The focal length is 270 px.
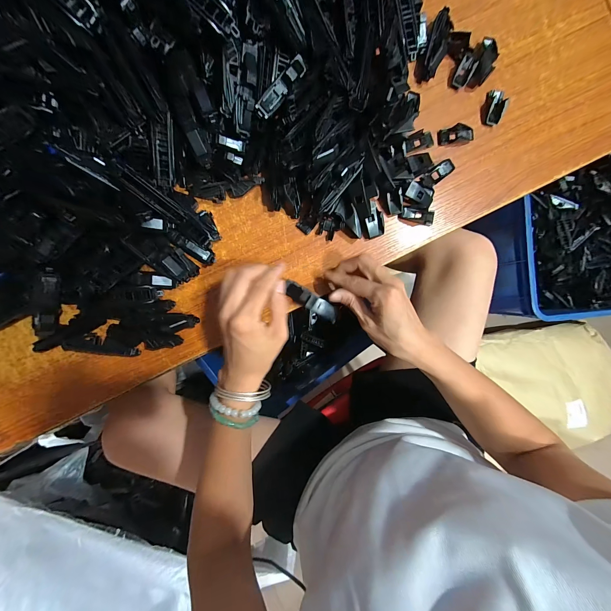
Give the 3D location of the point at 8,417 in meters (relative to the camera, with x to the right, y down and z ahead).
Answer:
(-0.341, 0.129, 0.307)

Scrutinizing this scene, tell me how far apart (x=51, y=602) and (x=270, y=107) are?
36.96 inches

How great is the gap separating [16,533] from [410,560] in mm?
756

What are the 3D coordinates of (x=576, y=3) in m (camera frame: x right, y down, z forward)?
(0.332, -0.371, 0.328)

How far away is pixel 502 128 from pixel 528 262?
1.494 feet

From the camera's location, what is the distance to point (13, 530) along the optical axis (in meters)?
0.51

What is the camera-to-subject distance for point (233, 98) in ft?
0.86

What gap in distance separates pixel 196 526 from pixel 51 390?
9.00 inches

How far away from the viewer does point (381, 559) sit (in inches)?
6.90

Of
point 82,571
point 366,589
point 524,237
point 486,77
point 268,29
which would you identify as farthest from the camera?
point 524,237

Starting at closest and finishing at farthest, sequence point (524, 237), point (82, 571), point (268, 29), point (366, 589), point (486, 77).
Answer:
point (366, 589), point (268, 29), point (486, 77), point (82, 571), point (524, 237)

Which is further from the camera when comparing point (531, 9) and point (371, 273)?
point (531, 9)

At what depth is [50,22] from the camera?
8.27 inches

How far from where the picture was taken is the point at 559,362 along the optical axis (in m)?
0.86

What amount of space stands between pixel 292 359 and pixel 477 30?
2.185 ft

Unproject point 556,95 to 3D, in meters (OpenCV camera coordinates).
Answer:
(0.314, -0.262, 0.334)

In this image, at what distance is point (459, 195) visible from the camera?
335mm

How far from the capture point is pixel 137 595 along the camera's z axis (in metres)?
0.51

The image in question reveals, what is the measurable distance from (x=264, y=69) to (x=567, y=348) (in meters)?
1.14

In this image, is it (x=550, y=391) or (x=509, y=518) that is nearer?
(x=509, y=518)

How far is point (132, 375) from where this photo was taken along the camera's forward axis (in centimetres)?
31.5

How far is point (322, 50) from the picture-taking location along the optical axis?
0.27m
